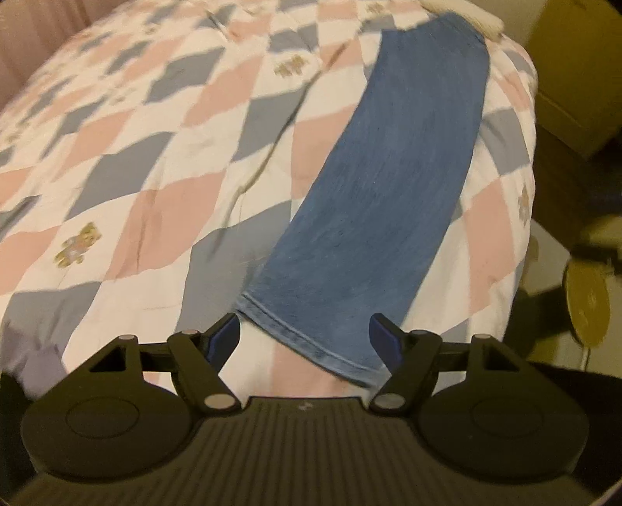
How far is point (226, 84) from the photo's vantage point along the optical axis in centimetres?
45.4

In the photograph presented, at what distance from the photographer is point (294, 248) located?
1.045 ft

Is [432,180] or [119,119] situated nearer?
[432,180]

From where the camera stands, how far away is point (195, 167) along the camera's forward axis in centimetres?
38.5

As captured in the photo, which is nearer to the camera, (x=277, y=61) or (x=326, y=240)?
(x=326, y=240)

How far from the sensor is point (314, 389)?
26.7 centimetres

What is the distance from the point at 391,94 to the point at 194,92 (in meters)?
0.355

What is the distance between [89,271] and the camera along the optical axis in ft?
0.962

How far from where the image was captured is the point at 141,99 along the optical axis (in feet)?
1.466

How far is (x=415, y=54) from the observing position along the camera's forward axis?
1.567ft

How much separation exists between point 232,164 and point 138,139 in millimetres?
191

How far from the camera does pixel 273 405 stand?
2.40 inches

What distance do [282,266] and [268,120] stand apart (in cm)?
24.7

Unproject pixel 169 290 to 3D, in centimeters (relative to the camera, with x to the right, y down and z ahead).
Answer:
(-15.4, 4.8, 30.2)

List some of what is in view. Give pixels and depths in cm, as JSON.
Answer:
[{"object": "checked quilt", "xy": [163, 202], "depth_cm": 35.6}]

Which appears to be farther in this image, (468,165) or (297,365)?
(468,165)

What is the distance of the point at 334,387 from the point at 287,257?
146 millimetres

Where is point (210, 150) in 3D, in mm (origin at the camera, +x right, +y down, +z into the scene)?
(-143, -147, 401)
